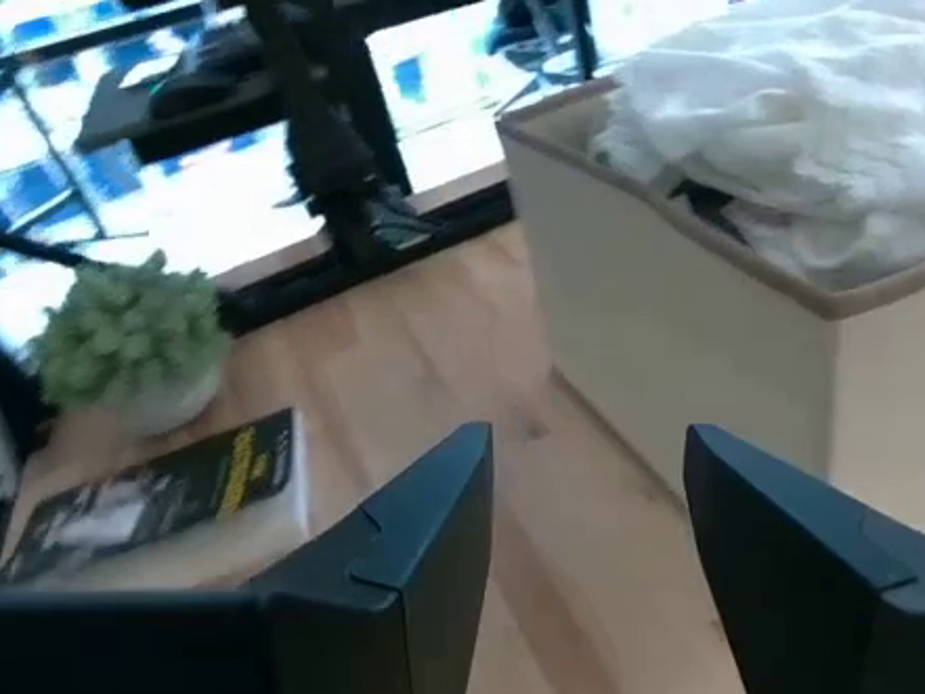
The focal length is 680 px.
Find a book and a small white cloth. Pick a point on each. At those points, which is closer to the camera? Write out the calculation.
Book: at (194, 489), depth ≈ 50.4 cm
Small white cloth: at (898, 107), depth ≈ 26.5 cm
Comparison: 26.5 < 50.4
Closer to the camera: small white cloth
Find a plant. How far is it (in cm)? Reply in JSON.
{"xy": [133, 338], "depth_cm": 53.8}
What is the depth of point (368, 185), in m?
0.713
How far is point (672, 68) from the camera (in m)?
0.340
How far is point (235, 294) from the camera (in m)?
0.757
